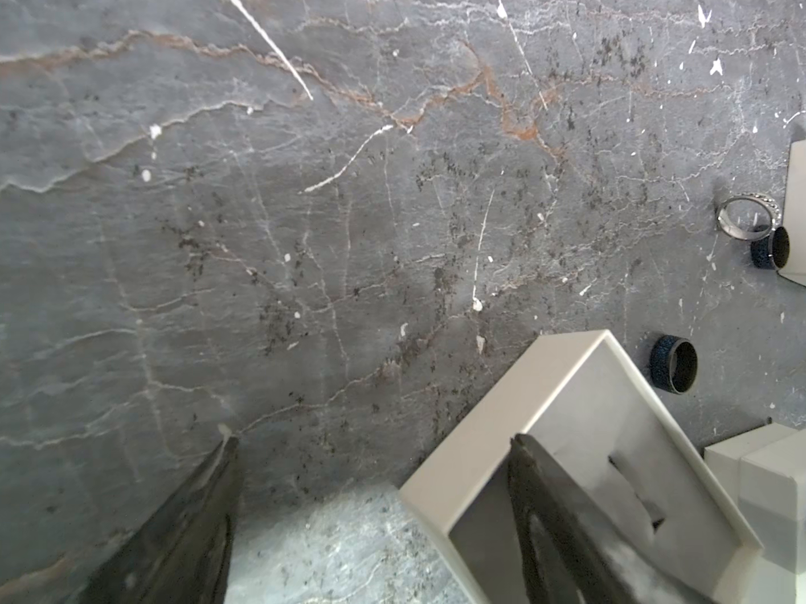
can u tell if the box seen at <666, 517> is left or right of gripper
Right, I think.
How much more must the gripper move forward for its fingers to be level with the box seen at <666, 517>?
Close to 0.5 centimeters.
